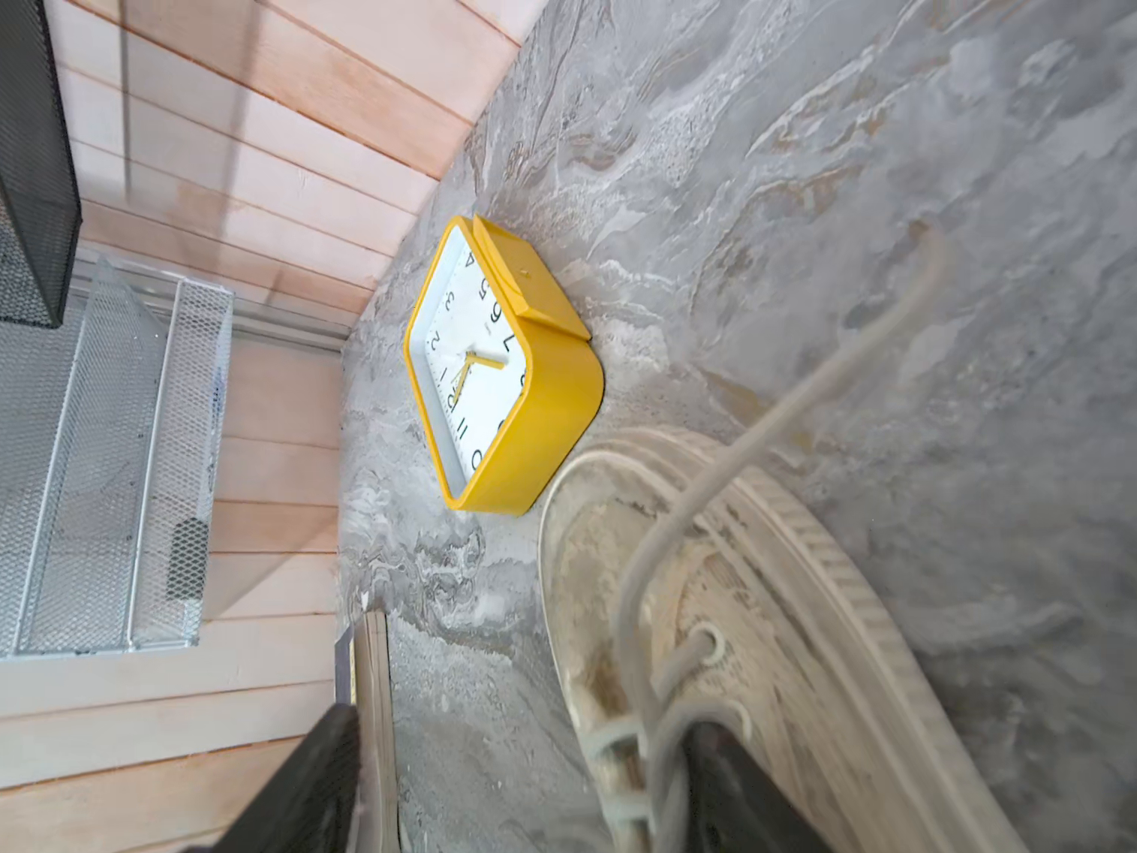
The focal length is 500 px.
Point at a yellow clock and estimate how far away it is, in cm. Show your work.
Position in the image: (506, 373)
Opposite edges: (462, 217), (538, 494)
Size in the image = sqrt((538 - 462)^2 + (494 - 217)^2) = 287 px
True size ≈ 15.0 cm
Depth = focal length * true size / size in the image = 500 * 15.0 / 287 = 26.1 cm
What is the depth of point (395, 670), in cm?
40.7
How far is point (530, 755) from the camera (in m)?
0.252
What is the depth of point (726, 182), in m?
0.191
